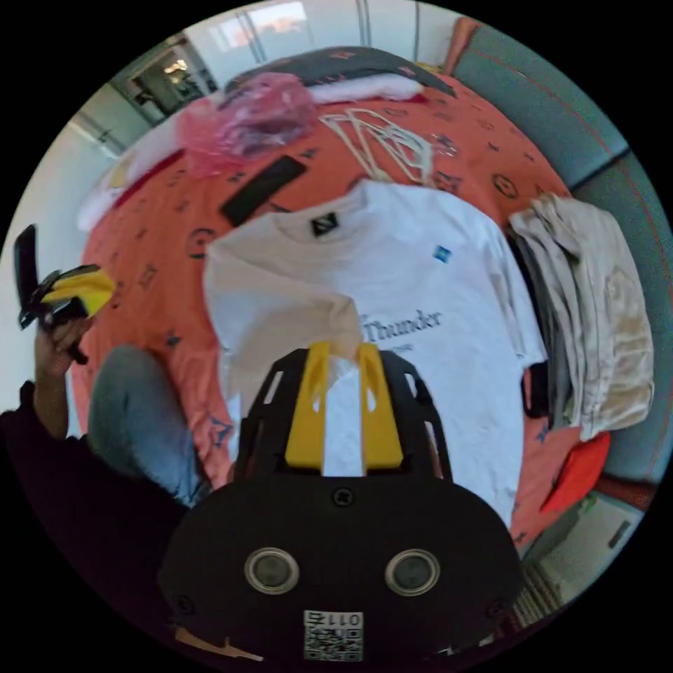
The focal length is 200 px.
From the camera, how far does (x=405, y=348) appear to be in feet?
0.811

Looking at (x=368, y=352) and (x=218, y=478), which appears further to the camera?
(x=218, y=478)

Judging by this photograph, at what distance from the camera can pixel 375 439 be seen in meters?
0.066

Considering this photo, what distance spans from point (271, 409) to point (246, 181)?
439mm

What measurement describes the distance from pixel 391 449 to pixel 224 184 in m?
0.509

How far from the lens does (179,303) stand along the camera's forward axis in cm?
28.5

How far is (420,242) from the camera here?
24.1 cm

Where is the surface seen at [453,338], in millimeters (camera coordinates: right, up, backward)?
(152, 7, -236)

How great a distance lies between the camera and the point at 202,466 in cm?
27.5

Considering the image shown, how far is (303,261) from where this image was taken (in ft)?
0.864

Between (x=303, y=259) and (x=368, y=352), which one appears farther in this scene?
(x=303, y=259)

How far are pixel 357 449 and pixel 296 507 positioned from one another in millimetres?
233

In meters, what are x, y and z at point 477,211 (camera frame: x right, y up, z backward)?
(0.199, 0.189, -0.204)

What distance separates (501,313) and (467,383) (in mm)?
107

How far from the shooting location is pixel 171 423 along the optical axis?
0.822 feet

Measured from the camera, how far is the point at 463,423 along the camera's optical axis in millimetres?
233

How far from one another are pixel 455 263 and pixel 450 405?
0.193 meters

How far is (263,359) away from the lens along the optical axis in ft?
0.835

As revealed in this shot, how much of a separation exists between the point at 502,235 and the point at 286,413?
0.335 metres

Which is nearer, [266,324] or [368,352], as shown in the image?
[368,352]

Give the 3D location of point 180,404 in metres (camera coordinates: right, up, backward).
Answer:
(-0.287, -0.110, -0.284)
